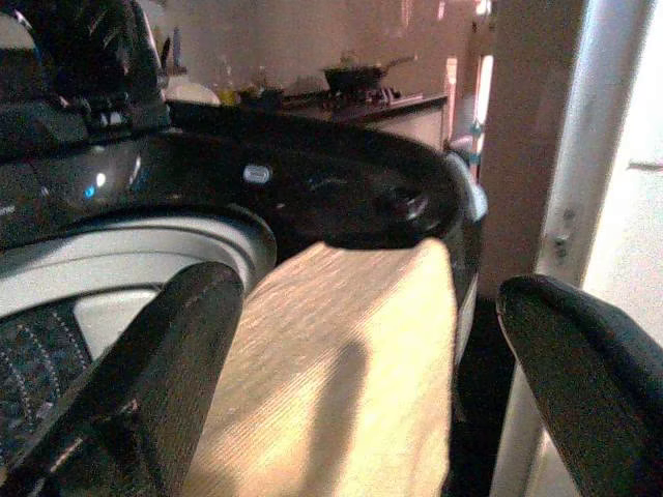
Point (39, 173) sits 41.8 centimetres from the camera.
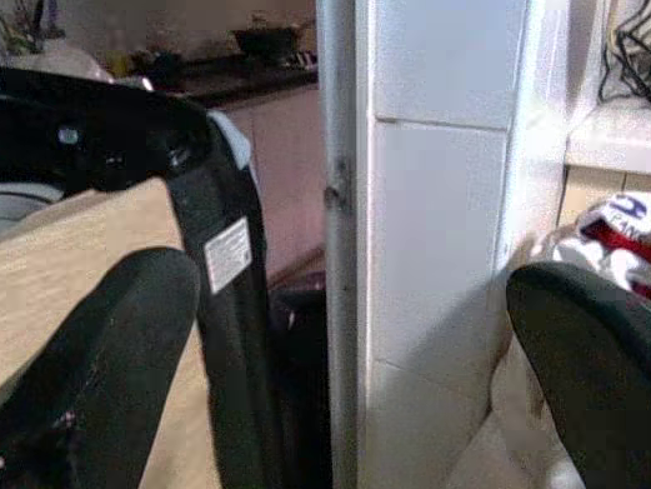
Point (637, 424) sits 6.8 centimetres from the camera.
